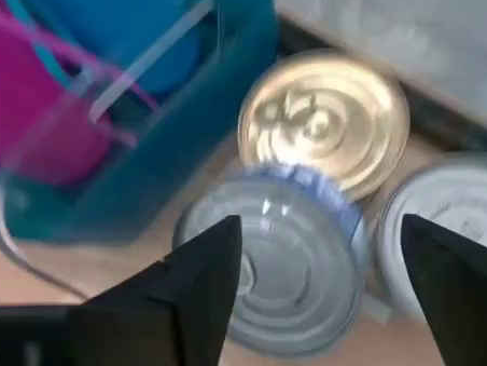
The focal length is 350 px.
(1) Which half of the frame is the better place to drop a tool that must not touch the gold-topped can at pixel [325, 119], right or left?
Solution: left
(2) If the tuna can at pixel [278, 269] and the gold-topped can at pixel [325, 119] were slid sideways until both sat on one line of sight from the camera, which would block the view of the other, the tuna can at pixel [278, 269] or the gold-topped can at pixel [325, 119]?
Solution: the tuna can
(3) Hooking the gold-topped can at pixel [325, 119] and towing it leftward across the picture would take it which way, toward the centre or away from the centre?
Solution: toward the centre
